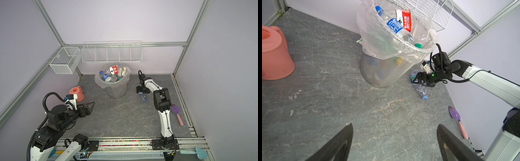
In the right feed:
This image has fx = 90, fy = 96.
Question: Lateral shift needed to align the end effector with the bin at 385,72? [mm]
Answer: 29 mm left

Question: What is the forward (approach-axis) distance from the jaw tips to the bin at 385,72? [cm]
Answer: roughly 28.1 cm

